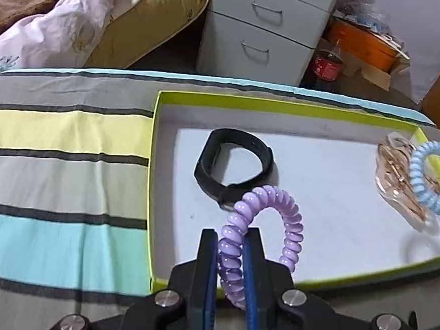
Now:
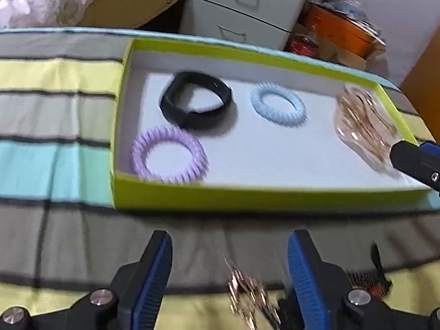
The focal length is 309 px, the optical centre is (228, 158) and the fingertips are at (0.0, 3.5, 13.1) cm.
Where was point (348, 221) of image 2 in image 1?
[390, 291]
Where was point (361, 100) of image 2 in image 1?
[404, 154]
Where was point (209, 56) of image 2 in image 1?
[246, 109]
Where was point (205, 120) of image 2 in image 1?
[245, 191]
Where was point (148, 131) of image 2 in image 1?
[185, 204]
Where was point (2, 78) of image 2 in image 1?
[15, 133]
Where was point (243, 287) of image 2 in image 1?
out of view
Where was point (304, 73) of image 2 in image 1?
[344, 121]
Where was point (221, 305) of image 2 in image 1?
out of view
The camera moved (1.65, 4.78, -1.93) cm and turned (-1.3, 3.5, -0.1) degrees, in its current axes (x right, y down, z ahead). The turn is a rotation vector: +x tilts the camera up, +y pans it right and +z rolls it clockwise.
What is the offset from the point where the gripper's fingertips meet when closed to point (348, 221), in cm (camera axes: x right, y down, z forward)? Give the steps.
In image 1: (390, 291)
Lens distortion: too large to triangulate
Estimated depth ≈ 23.0 cm
Right of the camera ≈ 9.6 cm
Down from the camera ≈ 5.0 cm
Offset = (right, down, depth) - fingertips = (9.6, 5.0, 23.0) - (0.0, 3.5, 13.1) = (9.6, 1.5, 9.9) cm
Between the fingers? no
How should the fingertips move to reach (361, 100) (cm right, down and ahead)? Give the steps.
In image 1: (404, 154)
Lens distortion: too large to triangulate
Estimated depth ≈ 27.5 cm
Right of the camera ≈ 12.8 cm
Down from the camera ≈ -5.5 cm
Offset = (right, down, depth) - fingertips = (12.8, -5.5, 27.5) - (0.0, 3.5, 13.1) = (12.8, -9.0, 14.4) cm
Between the fingers? no
